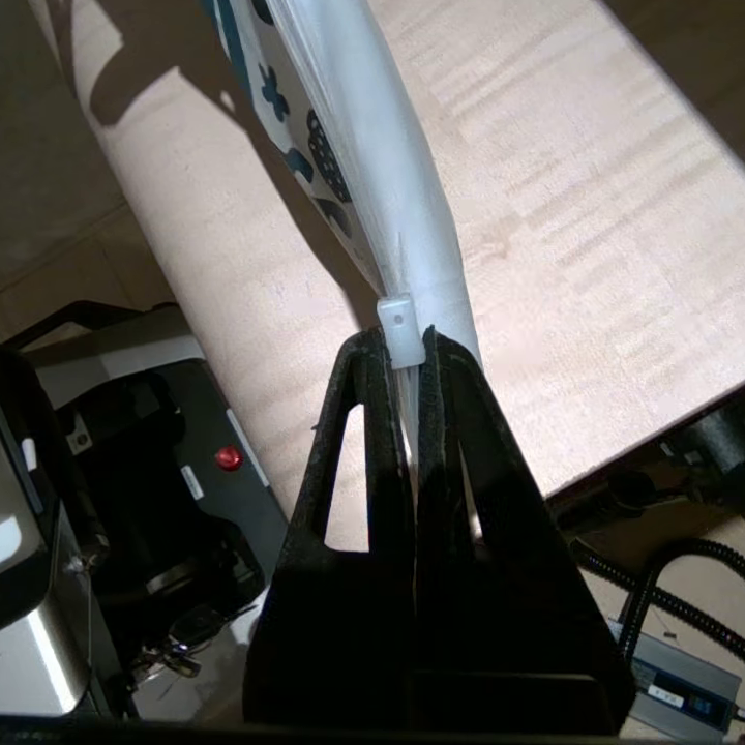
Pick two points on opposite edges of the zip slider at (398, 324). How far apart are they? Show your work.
True size ≈ 1.3 cm
Edge pixels: (392, 298), (410, 367)
Apparent size = sqrt((410 - 392)^2 + (367 - 298)^2) = 71 px
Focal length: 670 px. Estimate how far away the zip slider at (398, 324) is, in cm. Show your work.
Depth = focal length * true size / apparent size = 670 * 1.3 / 71 = 12.3 cm
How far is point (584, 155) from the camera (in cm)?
25.3
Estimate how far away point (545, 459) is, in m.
0.224
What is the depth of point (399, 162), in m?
0.130
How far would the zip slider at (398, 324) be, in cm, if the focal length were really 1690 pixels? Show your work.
Depth = focal length * true size / apparent size = 1690 * 1.3 / 71 = 30.9 cm
